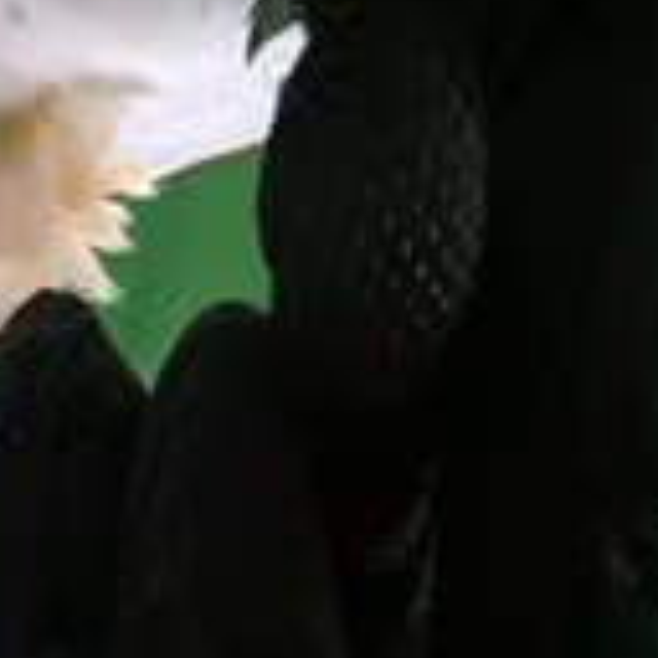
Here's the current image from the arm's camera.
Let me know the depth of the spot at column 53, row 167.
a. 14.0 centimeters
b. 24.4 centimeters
a
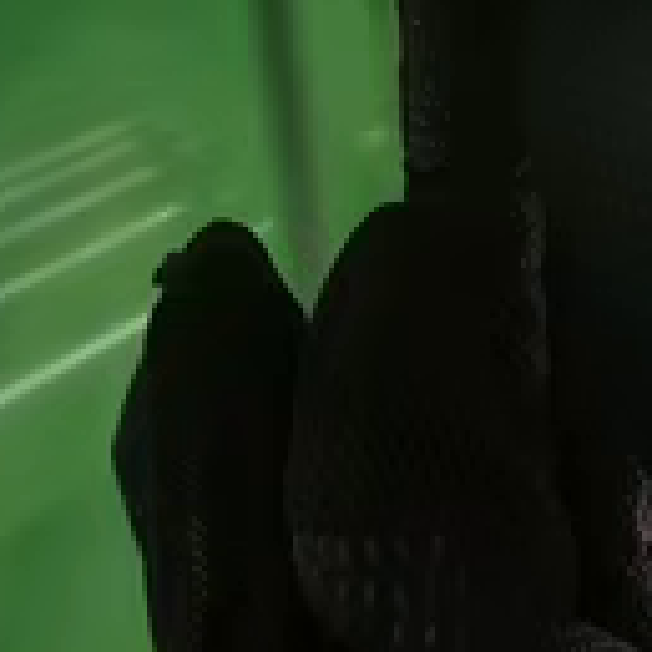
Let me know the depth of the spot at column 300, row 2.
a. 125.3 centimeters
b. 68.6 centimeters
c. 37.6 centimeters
a
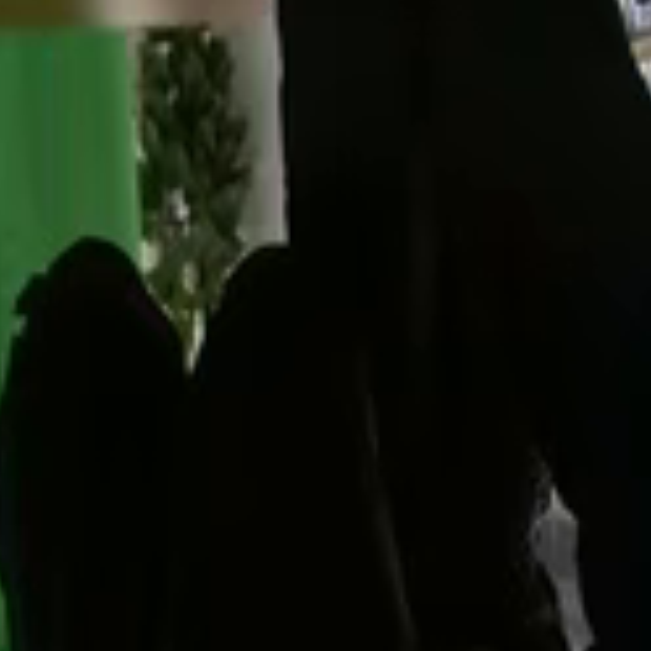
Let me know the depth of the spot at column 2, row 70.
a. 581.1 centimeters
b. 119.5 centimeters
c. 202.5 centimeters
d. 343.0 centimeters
b
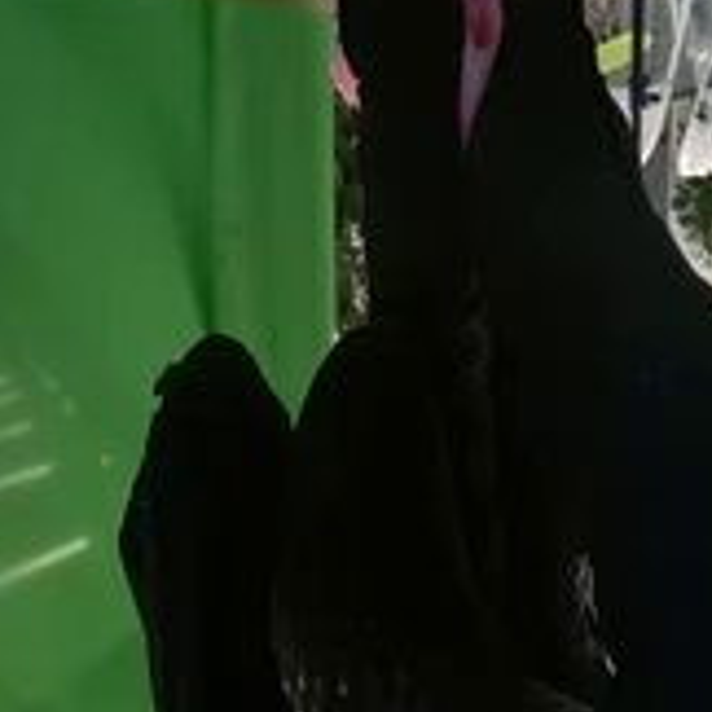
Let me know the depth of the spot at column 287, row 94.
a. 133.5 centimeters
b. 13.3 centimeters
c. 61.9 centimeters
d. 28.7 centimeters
a
